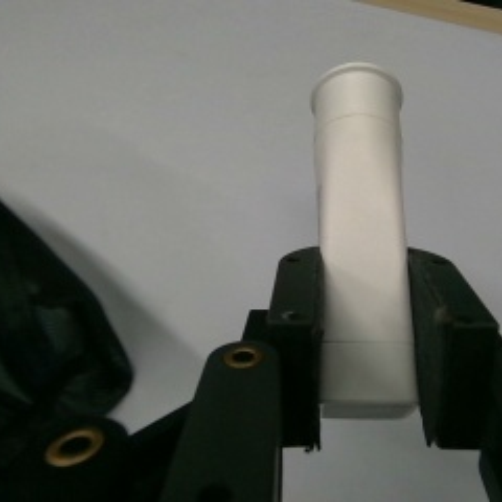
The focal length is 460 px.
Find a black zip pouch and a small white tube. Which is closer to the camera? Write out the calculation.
Black zip pouch: at (3, 360), depth ≈ 13.6 cm
Small white tube: at (369, 373), depth ≈ 8.8 cm
Comparison: 8.8 < 13.6
Answer: small white tube
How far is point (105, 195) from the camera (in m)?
0.251
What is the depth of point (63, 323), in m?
0.148
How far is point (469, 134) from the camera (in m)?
0.261
